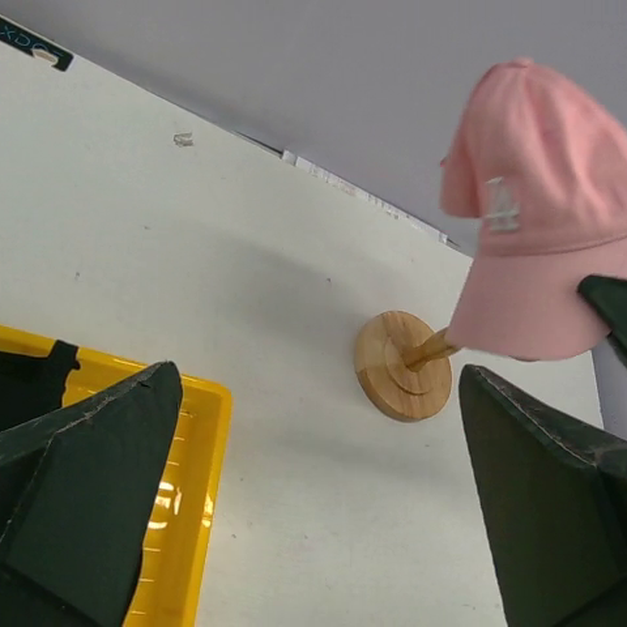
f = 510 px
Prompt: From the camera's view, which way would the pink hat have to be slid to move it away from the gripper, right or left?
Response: right

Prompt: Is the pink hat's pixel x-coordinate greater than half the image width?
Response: yes

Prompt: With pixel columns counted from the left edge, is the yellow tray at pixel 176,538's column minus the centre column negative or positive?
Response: negative

